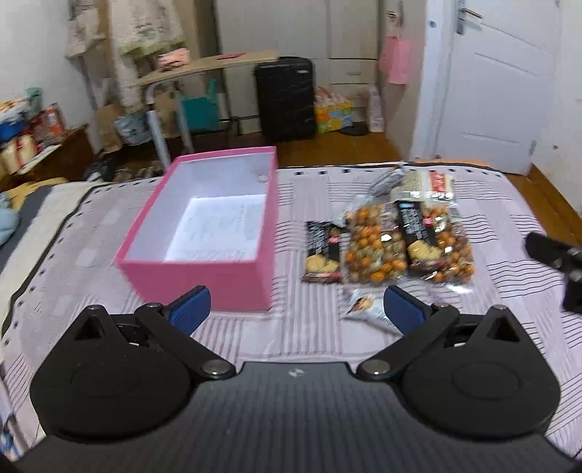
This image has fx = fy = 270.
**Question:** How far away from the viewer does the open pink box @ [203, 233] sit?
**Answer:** 498mm

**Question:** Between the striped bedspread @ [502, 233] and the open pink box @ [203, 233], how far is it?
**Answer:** 594mm

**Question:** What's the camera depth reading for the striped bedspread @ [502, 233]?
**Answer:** 426mm

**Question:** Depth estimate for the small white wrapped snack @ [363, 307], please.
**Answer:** 332mm

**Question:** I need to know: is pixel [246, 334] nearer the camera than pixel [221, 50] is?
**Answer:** yes

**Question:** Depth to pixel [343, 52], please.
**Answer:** 1544mm

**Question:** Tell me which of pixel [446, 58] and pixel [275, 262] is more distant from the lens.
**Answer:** pixel [446, 58]

